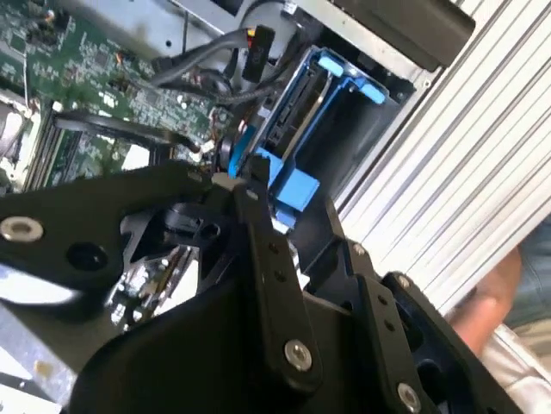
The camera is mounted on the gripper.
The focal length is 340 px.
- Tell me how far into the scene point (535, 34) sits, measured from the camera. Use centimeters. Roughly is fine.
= 34
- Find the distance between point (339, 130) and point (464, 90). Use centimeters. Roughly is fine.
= 16
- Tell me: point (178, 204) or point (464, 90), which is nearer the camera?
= point (178, 204)
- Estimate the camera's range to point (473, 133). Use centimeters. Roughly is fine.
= 38
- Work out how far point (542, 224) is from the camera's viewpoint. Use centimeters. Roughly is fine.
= 67
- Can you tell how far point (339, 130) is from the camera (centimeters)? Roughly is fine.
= 32
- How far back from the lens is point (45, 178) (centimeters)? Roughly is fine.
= 35
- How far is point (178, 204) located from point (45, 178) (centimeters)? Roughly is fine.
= 33
